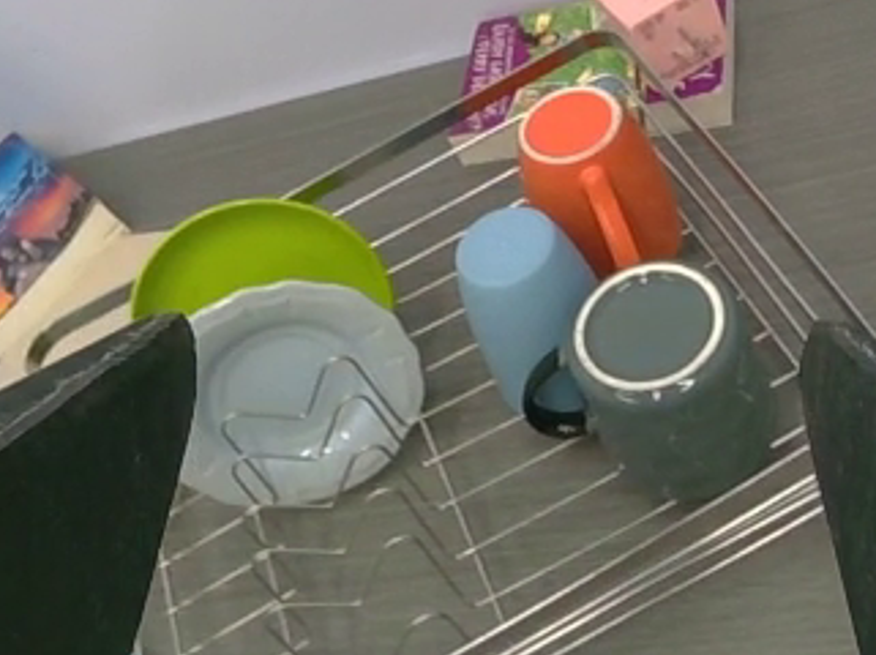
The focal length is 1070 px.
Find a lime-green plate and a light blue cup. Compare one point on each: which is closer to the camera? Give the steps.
Lime-green plate: pixel (255, 241), depth ≈ 60.7 cm
Light blue cup: pixel (528, 282), depth ≈ 51.3 cm
Comparison: 51.3 < 60.7
Closer: light blue cup
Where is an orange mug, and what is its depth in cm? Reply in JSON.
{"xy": [596, 178], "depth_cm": 54.9}
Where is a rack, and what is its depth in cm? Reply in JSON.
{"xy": [309, 637], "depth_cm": 58.8}
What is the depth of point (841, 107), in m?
0.677
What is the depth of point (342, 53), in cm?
87.8
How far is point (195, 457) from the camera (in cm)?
56.9
